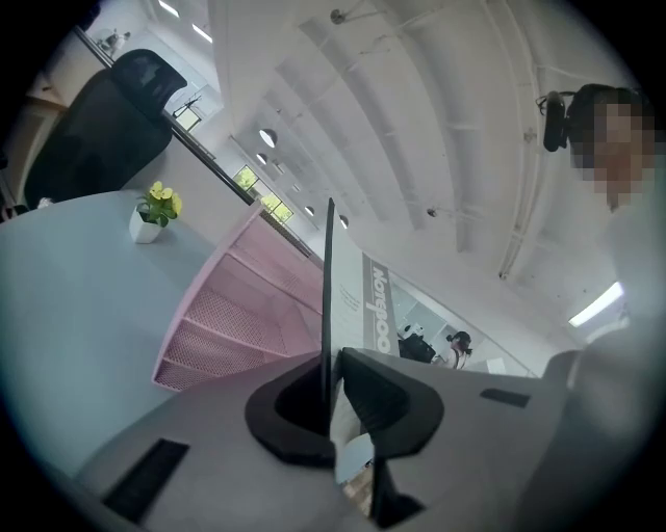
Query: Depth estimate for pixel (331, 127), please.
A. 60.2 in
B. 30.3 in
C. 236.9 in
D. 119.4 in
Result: D
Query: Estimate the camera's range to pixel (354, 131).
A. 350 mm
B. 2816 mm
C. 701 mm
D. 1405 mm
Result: B
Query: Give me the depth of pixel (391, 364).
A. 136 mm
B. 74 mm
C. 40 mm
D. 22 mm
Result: B
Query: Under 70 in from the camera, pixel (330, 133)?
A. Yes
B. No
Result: B
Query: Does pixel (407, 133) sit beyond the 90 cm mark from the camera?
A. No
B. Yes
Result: B
